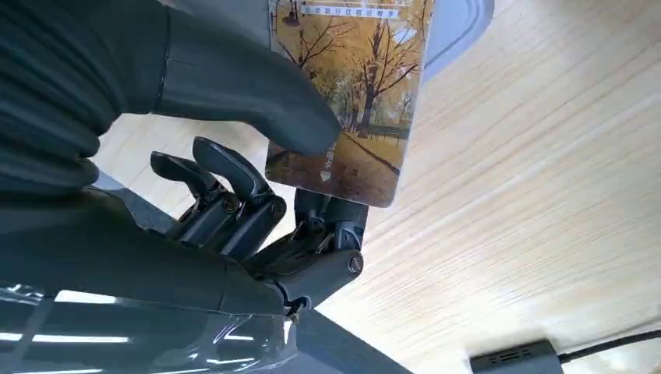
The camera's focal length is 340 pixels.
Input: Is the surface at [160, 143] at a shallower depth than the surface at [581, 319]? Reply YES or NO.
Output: YES
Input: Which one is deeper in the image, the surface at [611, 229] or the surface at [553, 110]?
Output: The surface at [611, 229]
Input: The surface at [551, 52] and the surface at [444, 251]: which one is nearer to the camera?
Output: The surface at [551, 52]
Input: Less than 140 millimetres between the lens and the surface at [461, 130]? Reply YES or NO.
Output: NO
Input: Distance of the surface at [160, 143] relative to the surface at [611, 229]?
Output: Approx. 299 millimetres
